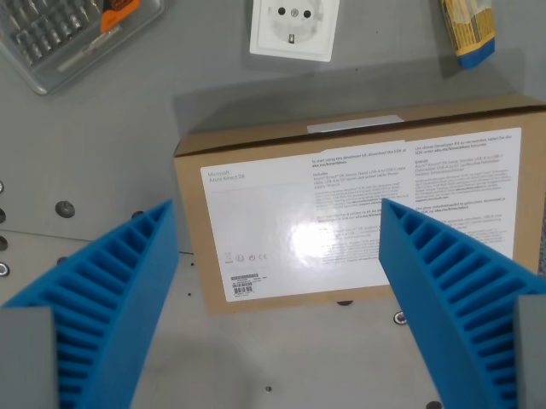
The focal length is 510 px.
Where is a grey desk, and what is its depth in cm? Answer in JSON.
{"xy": [102, 144], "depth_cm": 46.1}
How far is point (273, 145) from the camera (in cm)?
39.9
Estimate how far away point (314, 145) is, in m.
0.40
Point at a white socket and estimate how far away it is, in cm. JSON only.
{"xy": [294, 28], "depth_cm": 38.7}
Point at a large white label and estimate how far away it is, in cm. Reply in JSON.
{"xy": [341, 217], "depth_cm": 42.4}
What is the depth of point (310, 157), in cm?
40.2
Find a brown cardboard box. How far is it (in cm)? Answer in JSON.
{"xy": [358, 213], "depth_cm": 42.2}
